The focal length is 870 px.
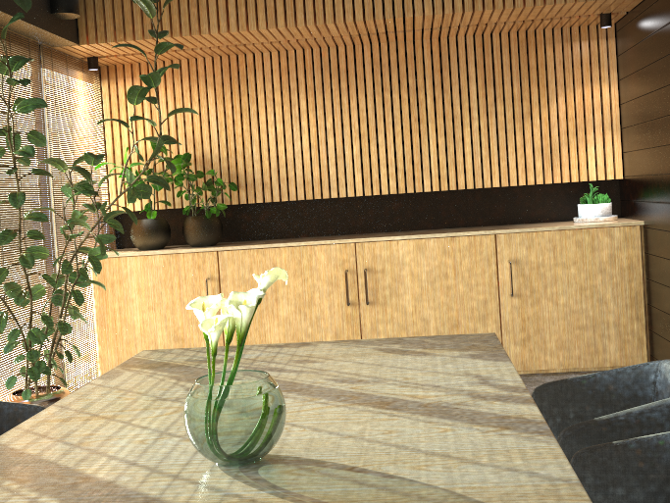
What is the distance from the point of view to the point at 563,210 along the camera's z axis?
27.1ft

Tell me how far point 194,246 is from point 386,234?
1.76m

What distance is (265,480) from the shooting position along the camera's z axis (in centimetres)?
233

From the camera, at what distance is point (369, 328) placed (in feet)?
25.3

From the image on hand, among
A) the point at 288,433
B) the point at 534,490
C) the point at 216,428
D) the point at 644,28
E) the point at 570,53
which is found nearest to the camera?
the point at 534,490

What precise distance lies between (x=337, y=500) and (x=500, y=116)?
6392mm

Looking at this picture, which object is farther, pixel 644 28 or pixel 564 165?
pixel 564 165

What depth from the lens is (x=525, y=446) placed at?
8.14ft

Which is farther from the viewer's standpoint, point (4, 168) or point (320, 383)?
point (4, 168)

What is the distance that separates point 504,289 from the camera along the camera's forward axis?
757 cm

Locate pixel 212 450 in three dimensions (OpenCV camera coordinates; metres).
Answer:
(-0.34, 0.55, 2.41)

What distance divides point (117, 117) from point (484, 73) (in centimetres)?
356

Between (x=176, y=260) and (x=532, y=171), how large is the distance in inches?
133

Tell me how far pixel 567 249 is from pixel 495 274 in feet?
2.11

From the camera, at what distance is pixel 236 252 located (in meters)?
7.76

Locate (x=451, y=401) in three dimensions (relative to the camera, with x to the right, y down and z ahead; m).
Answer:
(0.41, 0.52, 3.05)

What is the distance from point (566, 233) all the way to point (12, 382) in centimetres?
459

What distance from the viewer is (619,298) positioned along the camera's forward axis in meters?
7.49

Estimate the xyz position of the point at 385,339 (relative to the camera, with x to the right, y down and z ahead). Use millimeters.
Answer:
(251, 442, 4389)

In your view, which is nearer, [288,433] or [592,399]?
[288,433]

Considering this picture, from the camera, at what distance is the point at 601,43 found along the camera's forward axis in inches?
312

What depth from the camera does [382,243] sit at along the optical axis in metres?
7.64

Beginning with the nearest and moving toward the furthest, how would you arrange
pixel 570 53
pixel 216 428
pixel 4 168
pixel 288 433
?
pixel 216 428 < pixel 288 433 < pixel 4 168 < pixel 570 53
